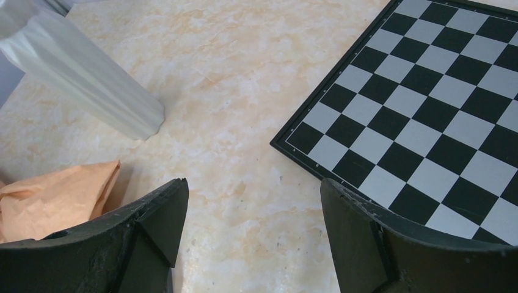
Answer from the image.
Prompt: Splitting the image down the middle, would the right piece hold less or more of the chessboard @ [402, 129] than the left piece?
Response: more

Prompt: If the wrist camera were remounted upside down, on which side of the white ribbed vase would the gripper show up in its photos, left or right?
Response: left

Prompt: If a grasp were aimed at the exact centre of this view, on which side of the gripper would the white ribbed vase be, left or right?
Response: left

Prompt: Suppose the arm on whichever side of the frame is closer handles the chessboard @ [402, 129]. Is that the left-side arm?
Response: no

